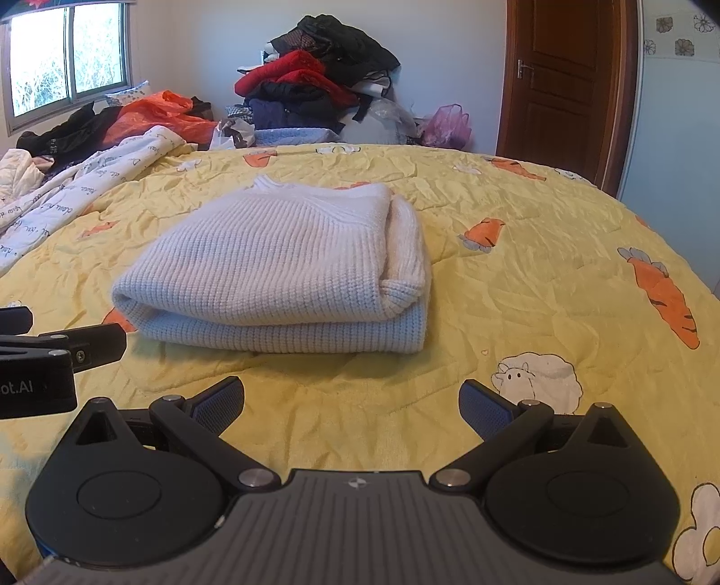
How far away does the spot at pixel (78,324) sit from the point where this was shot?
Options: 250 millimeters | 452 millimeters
250 millimeters
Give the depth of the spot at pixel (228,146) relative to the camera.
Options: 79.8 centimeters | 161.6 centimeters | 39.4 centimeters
79.8 centimeters
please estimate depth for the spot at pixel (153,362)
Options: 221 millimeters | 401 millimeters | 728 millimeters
221 millimeters
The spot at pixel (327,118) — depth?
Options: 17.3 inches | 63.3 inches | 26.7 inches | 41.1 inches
63.3 inches
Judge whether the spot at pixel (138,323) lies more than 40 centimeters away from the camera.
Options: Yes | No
No
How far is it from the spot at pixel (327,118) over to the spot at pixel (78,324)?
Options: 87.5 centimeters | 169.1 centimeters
169.1 centimeters
